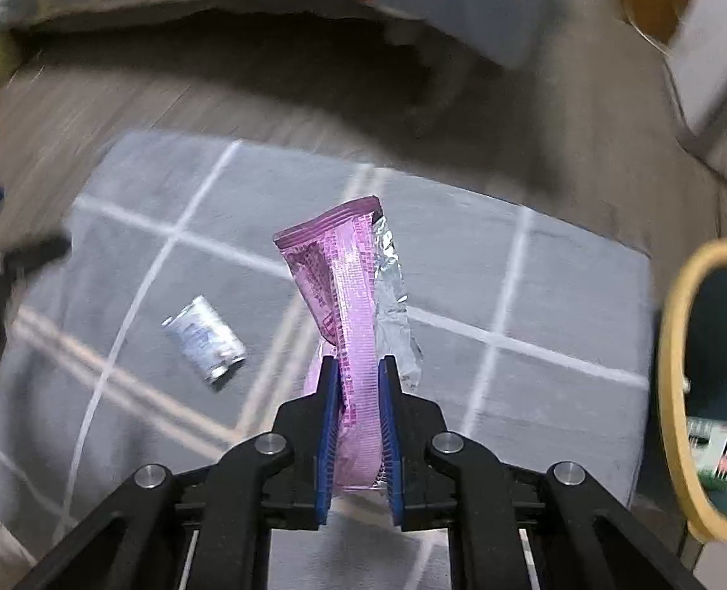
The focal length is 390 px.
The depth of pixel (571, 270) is 26.1 centimetres.
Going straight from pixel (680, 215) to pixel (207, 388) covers 82.1 centimetres.
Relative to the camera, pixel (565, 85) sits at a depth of 68.4 centimetres.
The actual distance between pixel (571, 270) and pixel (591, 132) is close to 56.4 centimetres.
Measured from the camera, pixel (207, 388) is 23.7 centimetres away.
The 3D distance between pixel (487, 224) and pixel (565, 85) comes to 67.6 centimetres.
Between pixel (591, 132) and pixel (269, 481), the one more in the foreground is pixel (269, 481).
